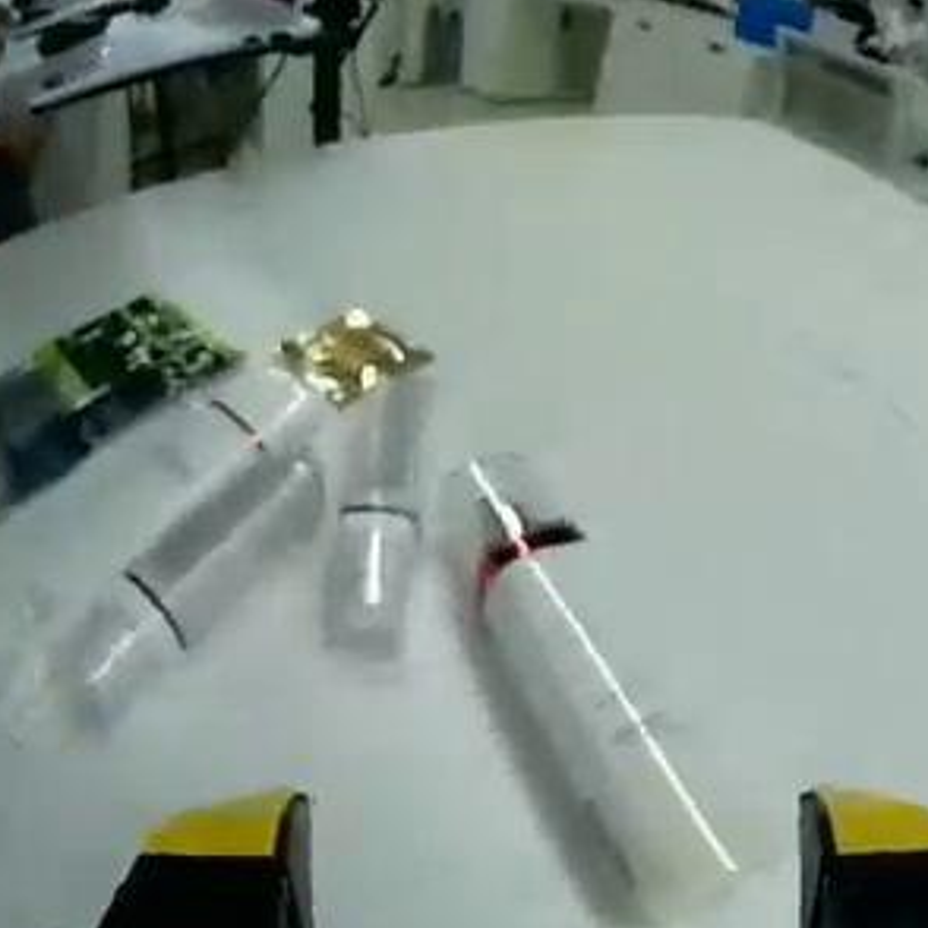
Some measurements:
Question: Measure the width of the small bottle at column 370, row 563 from the image.
[A] 5.2 inches
[B] 2.4 inches
[C] 11.5 inches
[D] 1.1 inches
Answer: [D] 1.1 inches

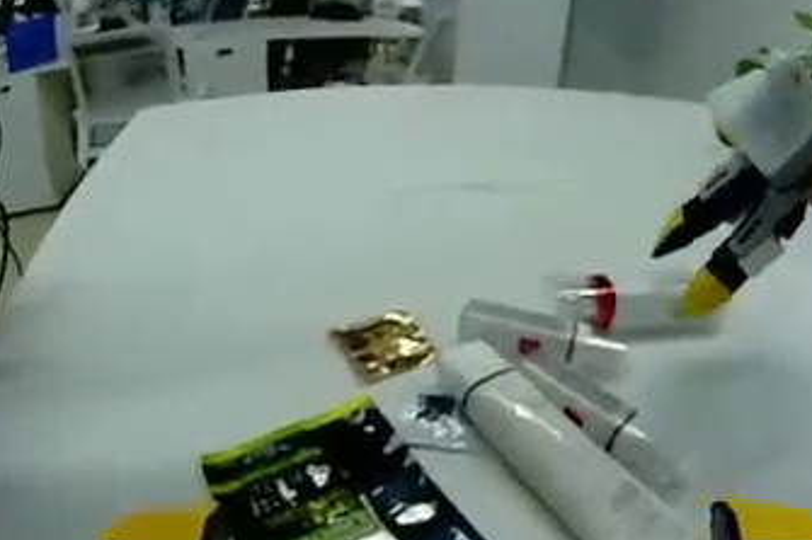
Question: Measure the width of the small gold packet from the image.
[A] 2.5 inches
[B] 1.4 inches
Answer: [A] 2.5 inches

